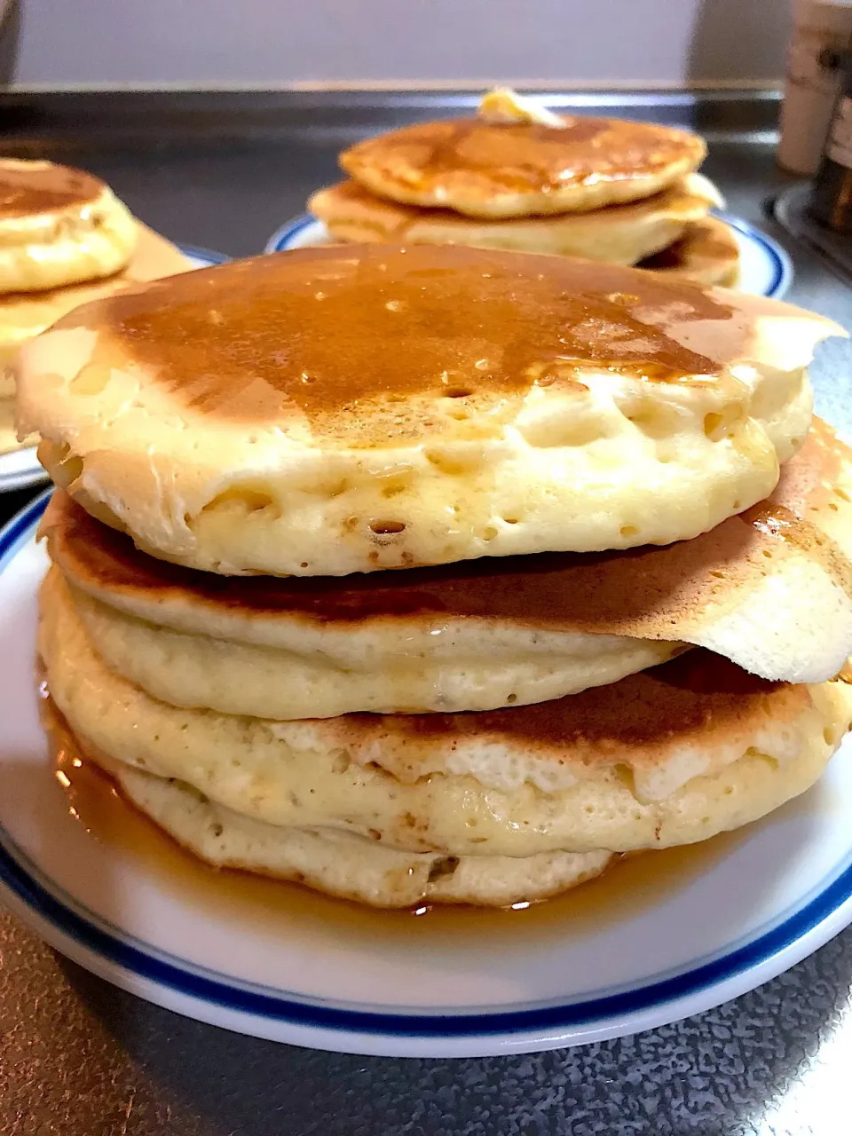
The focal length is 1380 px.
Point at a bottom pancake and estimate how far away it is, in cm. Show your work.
Pixel: (352, 856)
Edges: (125, 793), (597, 875)
Apparent span = √((597 - 125)² + (875 - 793)²) = 479 px
Actual span ≈ 9.0 cm
Distance = focal length × actual span / apparent span = 1380 × 9.0 / 479 = 25.9 cm
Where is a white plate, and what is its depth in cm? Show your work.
Pixel: (751, 240)
Edges: (274, 235), (792, 267)
Apparent span = √((792 - 274)² + (267 - 235)²) = 519 px
Actual span ≈ 20.0 cm
Distance = focal length × actual span / apparent span = 1380 × 20.0 / 519 = 53.2 cm
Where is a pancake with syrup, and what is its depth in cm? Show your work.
Pixel: (414, 410)
Edges: (23, 416), (807, 398)
Apparent span = √((807 - 23)² + (416 - 398)²) = 784 px
Actual span ≈ 14.0 cm
Distance = focal length × actual span / apparent span = 1380 × 14.0 / 784 = 24.6 cm
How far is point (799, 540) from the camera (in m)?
0.259
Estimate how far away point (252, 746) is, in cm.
25.6
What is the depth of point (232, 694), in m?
0.250
